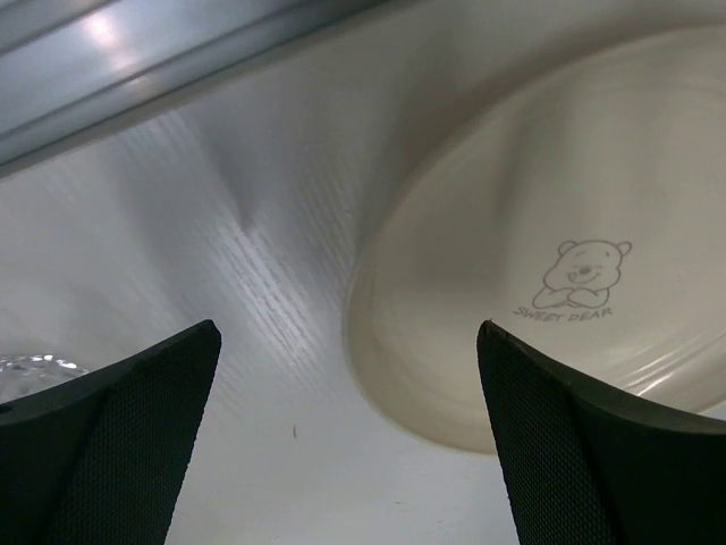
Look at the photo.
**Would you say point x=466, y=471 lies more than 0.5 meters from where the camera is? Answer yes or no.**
No

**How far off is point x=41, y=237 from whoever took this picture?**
~0.162 meters

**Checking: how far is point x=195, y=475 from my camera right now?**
~0.274 meters

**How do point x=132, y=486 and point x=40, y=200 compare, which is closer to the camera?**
Point x=132, y=486

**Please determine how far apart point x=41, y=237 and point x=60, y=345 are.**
~0.059 meters

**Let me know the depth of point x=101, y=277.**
~0.175 meters

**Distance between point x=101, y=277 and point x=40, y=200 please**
~0.036 meters

